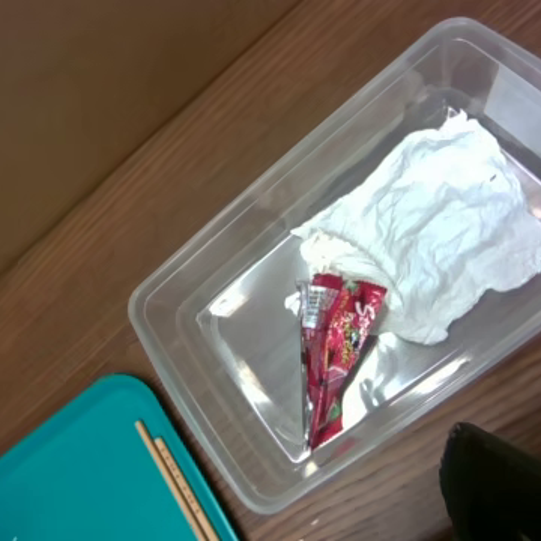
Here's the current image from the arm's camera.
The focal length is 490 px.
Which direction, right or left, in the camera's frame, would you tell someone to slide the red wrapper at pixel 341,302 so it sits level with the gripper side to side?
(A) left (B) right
(A) left
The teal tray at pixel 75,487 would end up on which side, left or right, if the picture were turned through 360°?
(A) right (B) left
(B) left
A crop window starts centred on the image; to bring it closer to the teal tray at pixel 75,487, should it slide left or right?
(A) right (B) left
(B) left
